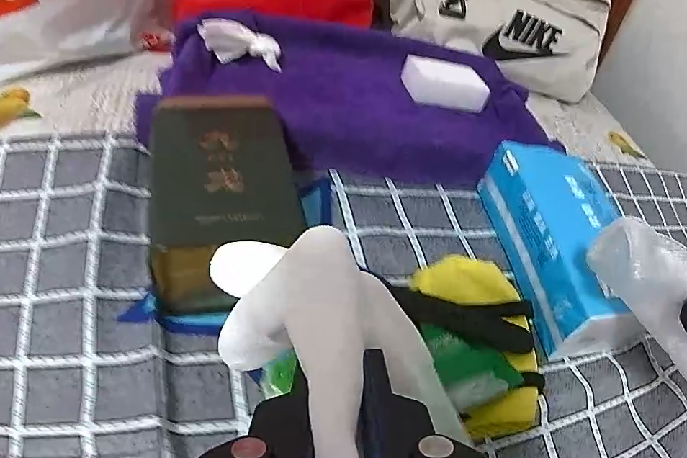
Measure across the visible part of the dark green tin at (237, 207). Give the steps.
Actual size: about 7.6 cm
Opposite edges: (148, 207), (302, 207)
Apparent size = 302 - 148 = 154 px
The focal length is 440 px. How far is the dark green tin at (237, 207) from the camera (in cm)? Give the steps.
Depth = focal length * actual size / apparent size = 440 * 7.6 / 154 = 21.7 cm
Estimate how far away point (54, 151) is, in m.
0.26
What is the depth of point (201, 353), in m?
0.22
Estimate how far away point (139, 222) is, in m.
0.26
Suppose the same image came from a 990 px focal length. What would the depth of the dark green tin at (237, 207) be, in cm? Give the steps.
Depth = focal length * actual size / apparent size = 990 * 7.6 / 154 = 48.9 cm
